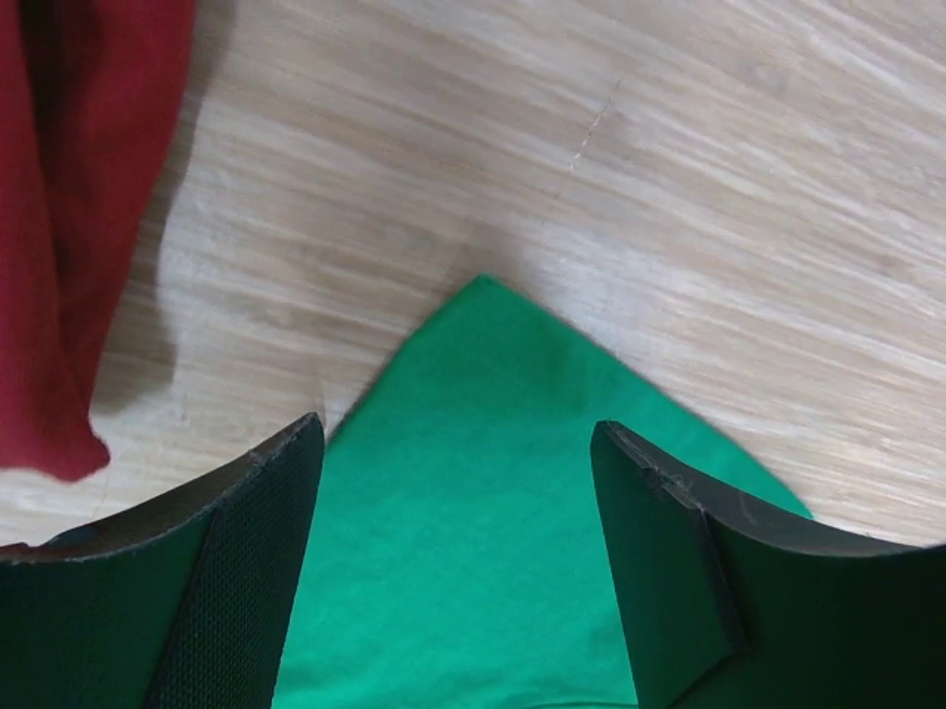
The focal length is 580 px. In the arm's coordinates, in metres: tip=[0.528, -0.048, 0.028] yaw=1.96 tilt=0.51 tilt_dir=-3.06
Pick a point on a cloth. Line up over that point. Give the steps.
Cloth: at (458, 590)
Where the gripper would land: (455, 410)
Offset right in the image ≈ 0.001 m
Offset up in the image ≈ -0.066 m
Image right, in the arm's axes = (cos(yaw), sin(yaw)) = (cos(1.96), sin(1.96)) = (-0.379, 0.925)
Image up, in the arm's axes = (-sin(yaw), cos(yaw)) = (-0.925, -0.379)
Move = offset right × image right + offset up × image up = 0.001 × (-0.379, 0.925) + (-0.066) × (-0.925, -0.379) = (0.061, 0.026) m
Target = tip + move = (0.528, -0.048) + (0.061, 0.026) = (0.589, -0.022) m
Distance to move = √(0.061² + 0.026²) = 0.066 m
Lined up to begin with (within 0.02 m)? 0.066 ≥ 0.02, so no
